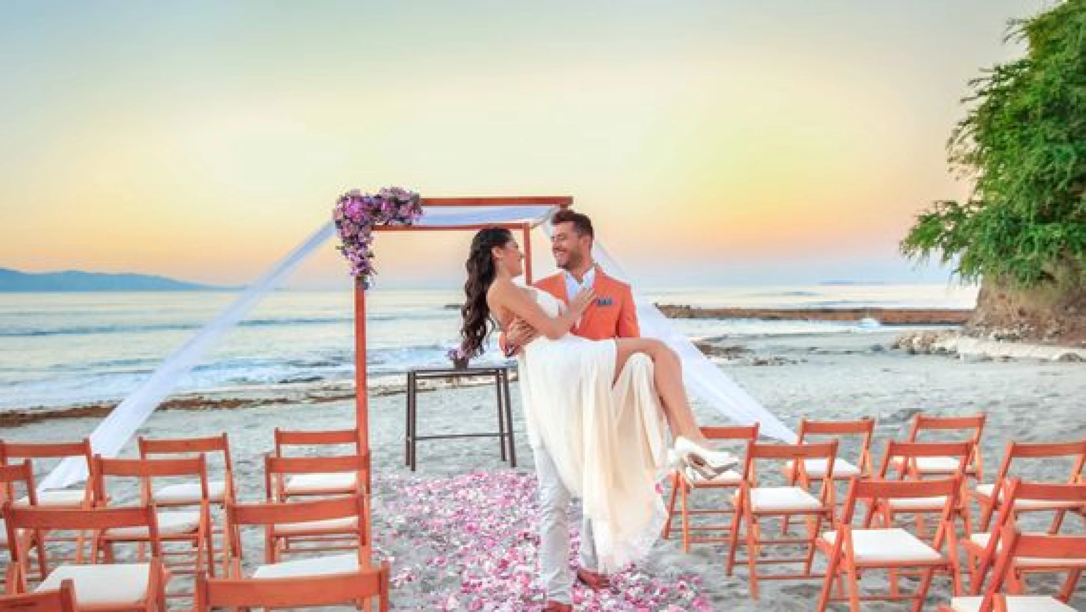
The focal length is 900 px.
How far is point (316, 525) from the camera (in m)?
4.09
